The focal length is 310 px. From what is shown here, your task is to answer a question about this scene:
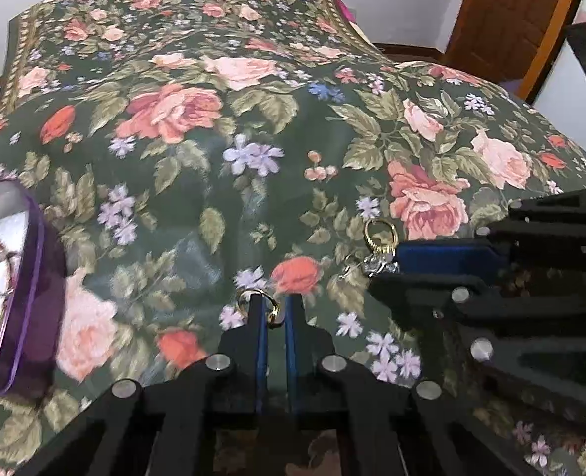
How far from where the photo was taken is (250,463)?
8.7 cm

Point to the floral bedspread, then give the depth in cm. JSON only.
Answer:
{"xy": [197, 185], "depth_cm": 13.6}

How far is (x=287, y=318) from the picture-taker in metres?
0.10

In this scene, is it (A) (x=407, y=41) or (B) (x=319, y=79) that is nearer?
(B) (x=319, y=79)

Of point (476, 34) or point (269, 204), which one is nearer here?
point (269, 204)

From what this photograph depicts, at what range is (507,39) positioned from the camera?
3.769ft

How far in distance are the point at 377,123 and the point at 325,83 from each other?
0.04 m

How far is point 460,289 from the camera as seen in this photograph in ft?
0.32

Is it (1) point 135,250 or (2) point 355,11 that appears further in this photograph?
(2) point 355,11

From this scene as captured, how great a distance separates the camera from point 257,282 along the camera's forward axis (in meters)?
0.14

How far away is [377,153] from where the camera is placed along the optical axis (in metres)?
0.17

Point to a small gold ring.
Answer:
[274,312]

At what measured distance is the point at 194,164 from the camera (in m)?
0.14

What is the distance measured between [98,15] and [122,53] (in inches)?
5.77

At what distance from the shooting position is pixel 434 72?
23.5cm

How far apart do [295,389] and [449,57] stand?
234.0 centimetres

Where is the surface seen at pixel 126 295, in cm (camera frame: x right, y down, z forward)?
(-7.2, 2.6, 11.7)

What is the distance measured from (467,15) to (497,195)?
82.39 inches

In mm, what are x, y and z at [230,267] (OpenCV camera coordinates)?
(-28, 13, 133)
